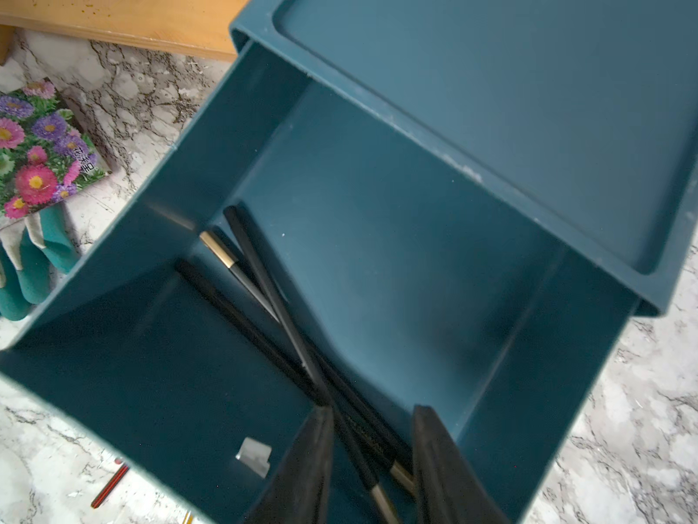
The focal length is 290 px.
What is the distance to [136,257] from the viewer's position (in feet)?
0.43

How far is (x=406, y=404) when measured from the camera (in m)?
0.16

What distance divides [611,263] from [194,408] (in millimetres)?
175

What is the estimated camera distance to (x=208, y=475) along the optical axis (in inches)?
4.29

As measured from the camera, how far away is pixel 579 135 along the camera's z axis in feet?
0.35

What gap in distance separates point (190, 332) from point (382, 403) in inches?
4.29

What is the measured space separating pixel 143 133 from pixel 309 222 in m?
0.28

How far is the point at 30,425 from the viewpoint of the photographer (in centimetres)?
29.1

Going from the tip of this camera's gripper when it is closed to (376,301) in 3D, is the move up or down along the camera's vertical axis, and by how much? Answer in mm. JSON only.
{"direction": "up", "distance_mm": 29}

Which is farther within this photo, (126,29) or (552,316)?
(126,29)

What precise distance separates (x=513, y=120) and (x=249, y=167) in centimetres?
13.1

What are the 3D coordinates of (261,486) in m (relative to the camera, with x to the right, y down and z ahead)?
(-0.035, 0.084, 0.120)

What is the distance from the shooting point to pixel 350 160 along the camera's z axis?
170 mm

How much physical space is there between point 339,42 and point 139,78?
0.35 meters

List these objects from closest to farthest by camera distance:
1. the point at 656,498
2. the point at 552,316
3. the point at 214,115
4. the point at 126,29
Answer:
the point at 214,115 → the point at 552,316 → the point at 126,29 → the point at 656,498

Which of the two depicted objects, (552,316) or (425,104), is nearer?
(425,104)

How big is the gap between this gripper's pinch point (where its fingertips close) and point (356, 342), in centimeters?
6.9

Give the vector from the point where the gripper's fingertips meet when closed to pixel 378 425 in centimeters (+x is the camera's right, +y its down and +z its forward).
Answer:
(1.1, 3.1, 6.1)

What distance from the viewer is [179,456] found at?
0.356 feet

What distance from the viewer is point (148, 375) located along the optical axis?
0.446ft

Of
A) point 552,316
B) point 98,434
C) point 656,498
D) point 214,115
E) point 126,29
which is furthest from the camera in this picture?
point 656,498

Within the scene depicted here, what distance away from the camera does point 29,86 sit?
12.25 inches

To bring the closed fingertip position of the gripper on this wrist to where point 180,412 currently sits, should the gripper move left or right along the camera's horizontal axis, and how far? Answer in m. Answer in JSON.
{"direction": "left", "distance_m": 0.076}

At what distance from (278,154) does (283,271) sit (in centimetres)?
6.2

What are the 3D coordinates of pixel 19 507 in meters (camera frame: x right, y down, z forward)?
(-0.296, 0.206, 0.282)

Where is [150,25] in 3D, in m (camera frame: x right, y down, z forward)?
(-0.174, -0.193, 0.266)

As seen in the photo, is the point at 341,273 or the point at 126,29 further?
the point at 126,29
